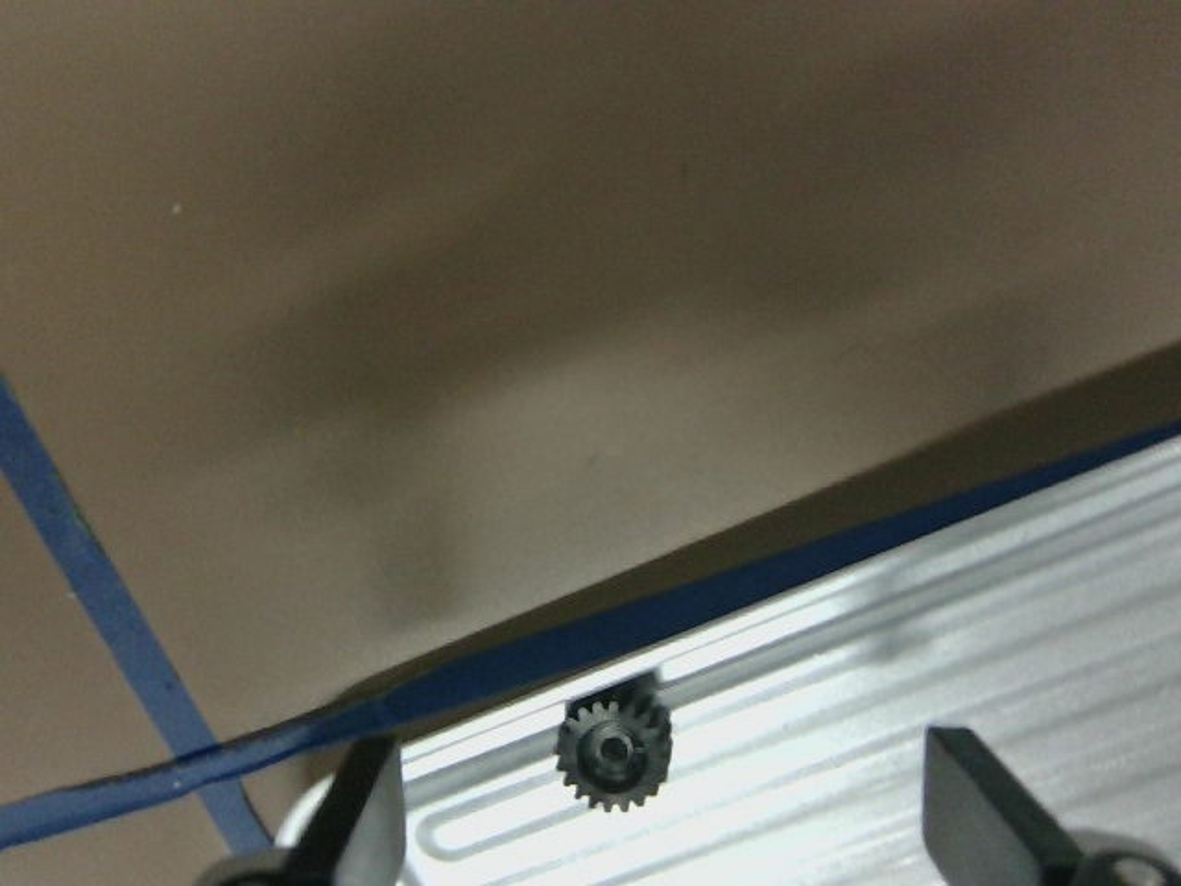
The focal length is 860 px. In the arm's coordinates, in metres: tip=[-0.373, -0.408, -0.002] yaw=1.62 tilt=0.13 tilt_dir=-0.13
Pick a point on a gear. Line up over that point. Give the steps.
Gear: pixel (613, 748)
Spot straight below the gripper: (657, 751)
Offset right in the picture ≈ -0.008 m
Offset up in the picture ≈ -0.002 m
Picture right, in the arm's axes = (cos(yaw), sin(yaw)) = (cos(1.62), sin(1.62)) = (-0.049, 0.999)
Picture up, in the arm's axes = (-sin(yaw), cos(yaw)) = (-0.999, -0.049)
Move = offset right * picture right + offset up * picture up = -0.008 * (-0.049, 0.999) + (-0.002) * (-0.999, -0.049) = (0.002, -0.008) m
Target = tip + move = (-0.373, -0.408) + (0.002, -0.008) = (-0.371, -0.416) m
Length of the move = sqrt(0.002^2 + (-0.008)^2) = 0.008 m
Lined up before the move (within 0.02 m)? 0.008 < 0.02, so yes
